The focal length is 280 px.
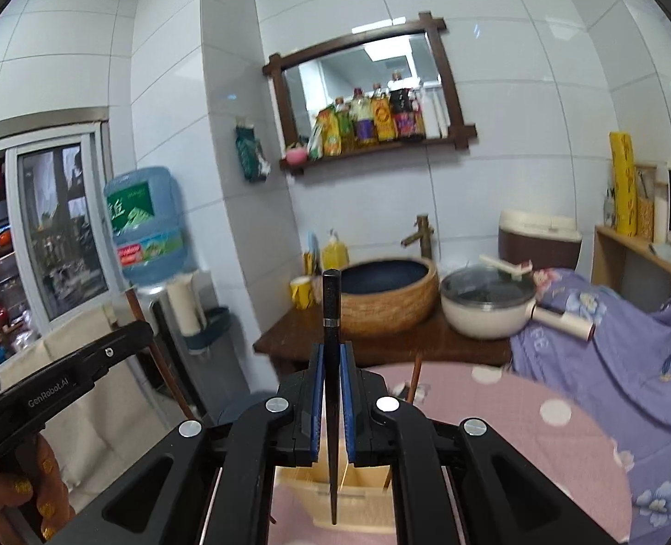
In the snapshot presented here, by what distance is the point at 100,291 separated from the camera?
0.830 meters

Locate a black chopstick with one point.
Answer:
(332, 382)

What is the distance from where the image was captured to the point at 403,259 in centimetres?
99.6

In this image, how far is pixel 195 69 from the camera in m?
0.694

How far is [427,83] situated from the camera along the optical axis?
847mm

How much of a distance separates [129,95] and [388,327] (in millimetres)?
1437

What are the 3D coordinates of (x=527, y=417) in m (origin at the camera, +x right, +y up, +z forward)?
(0.358, -0.267, 0.383)

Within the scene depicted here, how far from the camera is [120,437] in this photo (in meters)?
0.742

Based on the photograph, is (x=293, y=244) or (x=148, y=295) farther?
(x=293, y=244)

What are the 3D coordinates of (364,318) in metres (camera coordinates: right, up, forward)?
(0.079, -0.122, 0.747)

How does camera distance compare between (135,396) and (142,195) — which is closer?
(142,195)

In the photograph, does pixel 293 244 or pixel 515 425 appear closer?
pixel 515 425

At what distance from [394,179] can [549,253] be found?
615 millimetres

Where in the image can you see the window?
(52, 226)

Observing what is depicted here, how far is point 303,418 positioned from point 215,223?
2.973ft

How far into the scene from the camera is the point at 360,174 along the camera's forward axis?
104.9 cm

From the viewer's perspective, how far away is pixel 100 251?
81.6 cm

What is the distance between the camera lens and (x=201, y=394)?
0.852 meters

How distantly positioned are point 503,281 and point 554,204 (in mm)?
483
